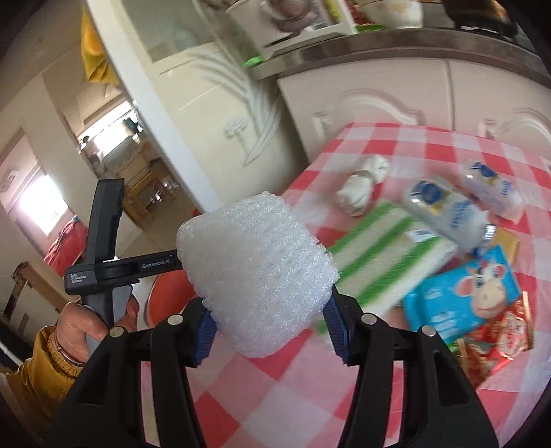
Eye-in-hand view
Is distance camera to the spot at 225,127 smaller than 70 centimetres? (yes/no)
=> yes
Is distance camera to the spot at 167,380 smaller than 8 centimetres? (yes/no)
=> yes
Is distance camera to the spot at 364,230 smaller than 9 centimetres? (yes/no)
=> no
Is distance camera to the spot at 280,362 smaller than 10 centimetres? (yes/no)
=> no
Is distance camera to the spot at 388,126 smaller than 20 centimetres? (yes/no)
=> no
